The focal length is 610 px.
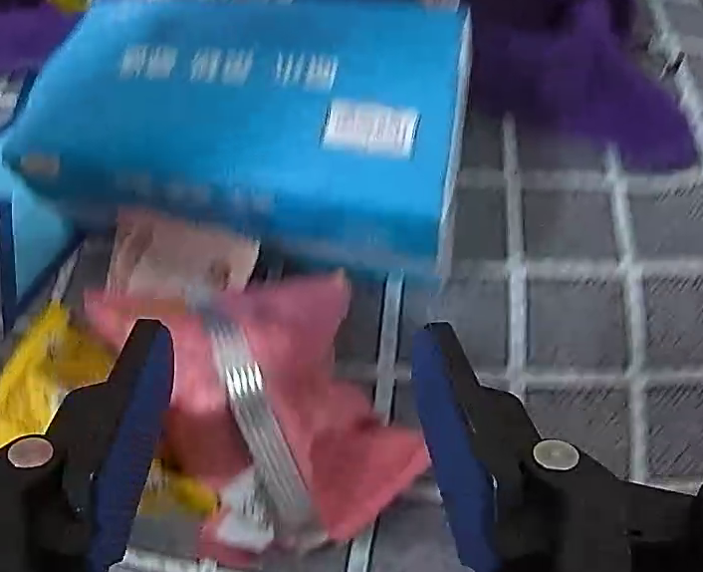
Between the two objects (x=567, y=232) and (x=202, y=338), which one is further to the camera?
(x=567, y=232)

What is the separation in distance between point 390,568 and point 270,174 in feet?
0.40

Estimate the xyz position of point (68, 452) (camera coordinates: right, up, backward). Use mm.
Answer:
(-38, -25, -77)

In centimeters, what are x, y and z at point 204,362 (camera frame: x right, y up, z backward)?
(-3.7, -2.0, -15.3)

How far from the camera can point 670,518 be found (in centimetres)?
7.4

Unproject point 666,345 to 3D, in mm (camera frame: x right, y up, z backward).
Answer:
(109, -24, -193)

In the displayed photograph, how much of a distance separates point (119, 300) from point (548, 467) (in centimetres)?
13.3

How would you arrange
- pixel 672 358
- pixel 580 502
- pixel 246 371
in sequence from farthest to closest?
pixel 672 358 > pixel 246 371 > pixel 580 502

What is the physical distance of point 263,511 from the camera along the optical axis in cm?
15.6

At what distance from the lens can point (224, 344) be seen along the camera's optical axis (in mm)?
154

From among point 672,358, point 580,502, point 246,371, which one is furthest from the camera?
point 672,358

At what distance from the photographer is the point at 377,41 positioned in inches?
7.38

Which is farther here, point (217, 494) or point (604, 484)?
point (217, 494)

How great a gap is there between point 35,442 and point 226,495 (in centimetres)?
8.6

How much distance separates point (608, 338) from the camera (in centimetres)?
19.8

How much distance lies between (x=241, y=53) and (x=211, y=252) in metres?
0.07

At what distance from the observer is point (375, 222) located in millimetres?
174

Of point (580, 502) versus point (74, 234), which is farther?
point (74, 234)

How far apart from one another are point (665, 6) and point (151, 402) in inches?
11.64

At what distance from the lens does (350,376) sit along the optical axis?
0.664 feet

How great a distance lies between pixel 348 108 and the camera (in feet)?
0.58

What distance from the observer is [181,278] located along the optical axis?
0.660 feet

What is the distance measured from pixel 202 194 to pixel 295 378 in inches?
2.53
